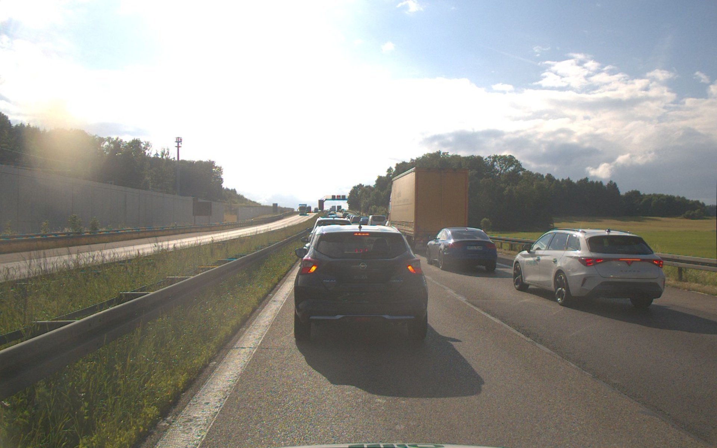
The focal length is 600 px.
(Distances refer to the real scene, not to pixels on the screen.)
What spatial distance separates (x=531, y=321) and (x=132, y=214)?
72259 millimetres

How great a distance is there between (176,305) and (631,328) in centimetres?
650

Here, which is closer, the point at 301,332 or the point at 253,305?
the point at 301,332

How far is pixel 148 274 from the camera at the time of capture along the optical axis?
968 cm

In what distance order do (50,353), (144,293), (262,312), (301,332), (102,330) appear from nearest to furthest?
(50,353) < (102,330) < (144,293) < (301,332) < (262,312)

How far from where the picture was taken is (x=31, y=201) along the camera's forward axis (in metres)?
49.6

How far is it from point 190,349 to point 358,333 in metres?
2.47

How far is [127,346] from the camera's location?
18.8 ft

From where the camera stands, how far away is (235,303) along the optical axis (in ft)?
31.4

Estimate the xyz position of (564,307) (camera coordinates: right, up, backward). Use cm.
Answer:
(379, -156, -1138)

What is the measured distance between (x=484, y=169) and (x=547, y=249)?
15.9 metres

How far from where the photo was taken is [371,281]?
753 centimetres

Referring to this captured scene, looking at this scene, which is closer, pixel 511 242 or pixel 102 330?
pixel 102 330

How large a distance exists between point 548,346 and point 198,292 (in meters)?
4.87

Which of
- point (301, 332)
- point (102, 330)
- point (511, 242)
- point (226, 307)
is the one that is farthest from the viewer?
point (511, 242)

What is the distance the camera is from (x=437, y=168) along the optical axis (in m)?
28.6

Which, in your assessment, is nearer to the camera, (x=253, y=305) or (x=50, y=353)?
(x=50, y=353)

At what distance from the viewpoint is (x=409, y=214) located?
3028 centimetres

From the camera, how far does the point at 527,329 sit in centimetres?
870

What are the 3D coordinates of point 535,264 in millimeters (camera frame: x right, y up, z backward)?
(3775, -938, -13291)

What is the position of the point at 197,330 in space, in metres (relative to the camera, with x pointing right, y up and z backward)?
(-1.92, -1.20, -6.93)

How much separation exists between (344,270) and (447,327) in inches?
83.0

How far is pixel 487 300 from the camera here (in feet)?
39.0
